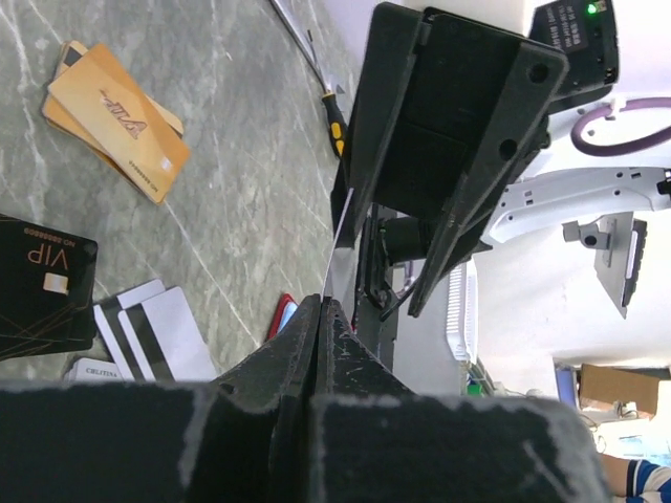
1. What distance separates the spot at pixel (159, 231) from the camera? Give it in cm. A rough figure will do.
about 30 cm
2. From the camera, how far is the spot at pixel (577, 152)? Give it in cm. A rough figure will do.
about 36 cm
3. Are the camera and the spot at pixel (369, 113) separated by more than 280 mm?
no
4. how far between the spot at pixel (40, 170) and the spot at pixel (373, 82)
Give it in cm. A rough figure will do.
about 18 cm
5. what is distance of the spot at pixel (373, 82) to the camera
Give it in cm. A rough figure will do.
about 20 cm
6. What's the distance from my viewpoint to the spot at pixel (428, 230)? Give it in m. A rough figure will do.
about 0.60 m
